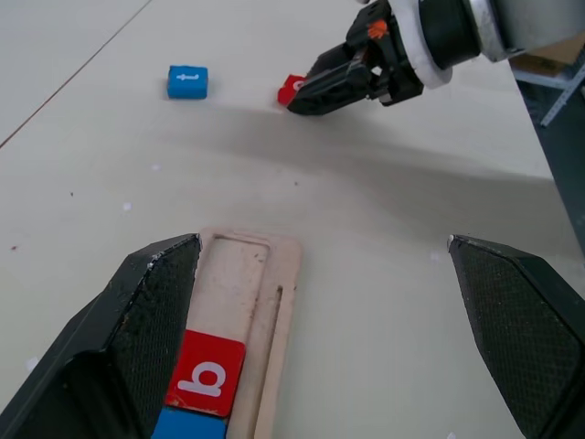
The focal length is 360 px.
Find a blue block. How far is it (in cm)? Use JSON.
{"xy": [187, 81], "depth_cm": 27.2}
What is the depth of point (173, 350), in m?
0.082
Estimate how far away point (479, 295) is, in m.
0.087
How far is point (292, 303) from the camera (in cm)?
18.4
